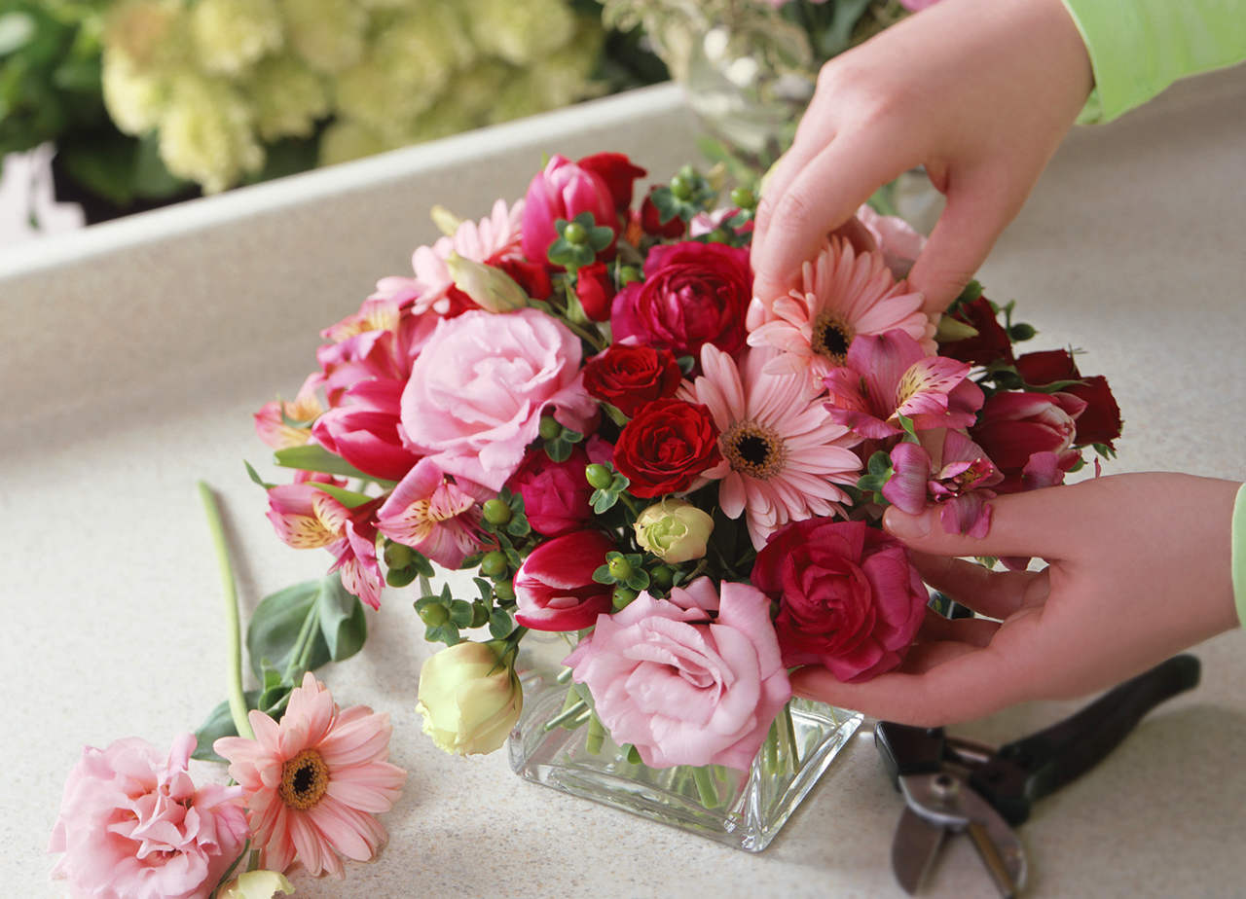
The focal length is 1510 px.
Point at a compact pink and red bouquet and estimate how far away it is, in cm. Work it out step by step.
Location: (662, 452)
Endpoints: (270, 489), (1117, 434)
Apparent size = sqrt((1117 - 270)^2 + (489 - 434)^2) = 849 px
Physical size: about 27.8 cm
Distance from the camera = focal length * physical size / apparent size = 1510 * 27.8 / 849 = 49.4 cm
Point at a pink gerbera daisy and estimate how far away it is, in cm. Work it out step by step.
Location: (315, 779)
Endpoints: (303, 677), (328, 872)
Apparent size = sqrt((328 - 303)^2 + (872 - 677)^2) = 197 px
Physical size: about 7.1 cm
Distance from the camera = focal length * physical size / apparent size = 1510 * 7.1 / 197 = 54.4 cm
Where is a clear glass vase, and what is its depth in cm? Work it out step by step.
Location: (683, 784)
Endpoints: (508, 750), (815, 782)
Apparent size = sqrt((815 - 508)^2 + (782 - 750)^2) = 309 px
Physical size: about 11.6 cm
Distance from the camera = focal length * physical size / apparent size = 1510 * 11.6 / 309 = 56.7 cm
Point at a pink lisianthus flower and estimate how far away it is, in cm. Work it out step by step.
Location: (685, 675)
Endpoints: (564, 663), (786, 677)
Apparent size = sqrt((786 - 564)^2 + (677 - 663)^2) = 222 px
Physical size: about 6.9 cm
Distance from the camera = focal length * physical size / apparent size = 1510 * 6.9 / 222 = 46.9 cm
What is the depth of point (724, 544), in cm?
50.6
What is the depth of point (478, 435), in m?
0.48
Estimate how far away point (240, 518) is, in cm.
75.9
